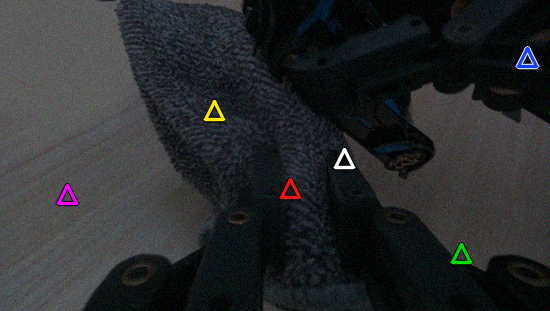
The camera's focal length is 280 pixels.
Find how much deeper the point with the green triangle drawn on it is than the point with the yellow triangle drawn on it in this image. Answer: approximately 112 millimetres
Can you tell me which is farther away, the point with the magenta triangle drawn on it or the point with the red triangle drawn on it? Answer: the point with the magenta triangle drawn on it
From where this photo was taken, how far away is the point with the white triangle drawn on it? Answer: approximately 94 millimetres
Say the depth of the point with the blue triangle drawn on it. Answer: approximately 70 millimetres
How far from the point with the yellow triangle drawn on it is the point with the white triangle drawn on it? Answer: approximately 51 millimetres
